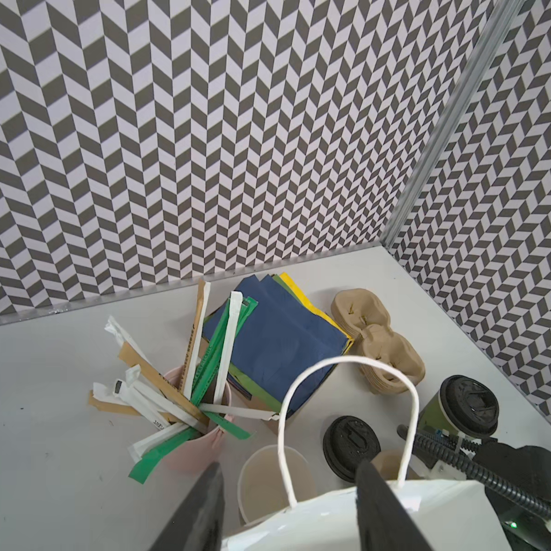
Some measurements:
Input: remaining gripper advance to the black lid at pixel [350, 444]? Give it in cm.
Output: about 25.9 centimetres
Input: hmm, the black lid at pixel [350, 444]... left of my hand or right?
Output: right
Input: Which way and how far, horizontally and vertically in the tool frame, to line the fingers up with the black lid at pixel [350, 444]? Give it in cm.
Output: right: 10.9 centimetres, down: 31.0 centimetres
